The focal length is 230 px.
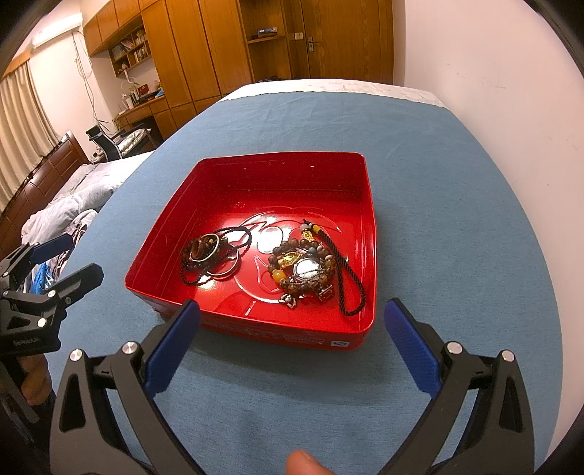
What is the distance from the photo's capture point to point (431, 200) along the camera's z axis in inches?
11.86

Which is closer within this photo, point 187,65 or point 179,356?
point 179,356

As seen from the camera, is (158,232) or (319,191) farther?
(319,191)

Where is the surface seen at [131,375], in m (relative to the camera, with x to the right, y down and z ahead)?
(-0.051, 0.044, 0.047)

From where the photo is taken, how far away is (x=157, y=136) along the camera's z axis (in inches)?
88.47

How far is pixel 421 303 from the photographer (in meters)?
0.21

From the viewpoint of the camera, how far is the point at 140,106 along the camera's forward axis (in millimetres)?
1935

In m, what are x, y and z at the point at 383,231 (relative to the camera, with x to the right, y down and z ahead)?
(0.117, -0.009, 0.273)

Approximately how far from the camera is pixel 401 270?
236 millimetres

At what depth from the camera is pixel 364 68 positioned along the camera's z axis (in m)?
1.77

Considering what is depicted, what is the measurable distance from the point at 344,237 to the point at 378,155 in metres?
0.21

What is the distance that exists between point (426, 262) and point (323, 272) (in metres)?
0.13

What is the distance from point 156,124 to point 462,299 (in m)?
3.10

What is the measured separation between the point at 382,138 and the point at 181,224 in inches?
16.99

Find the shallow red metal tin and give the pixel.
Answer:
(367, 205)

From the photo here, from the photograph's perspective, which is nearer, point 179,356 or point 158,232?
point 179,356

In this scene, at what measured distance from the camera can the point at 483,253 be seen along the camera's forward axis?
22.9 centimetres

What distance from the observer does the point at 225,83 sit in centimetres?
170.0
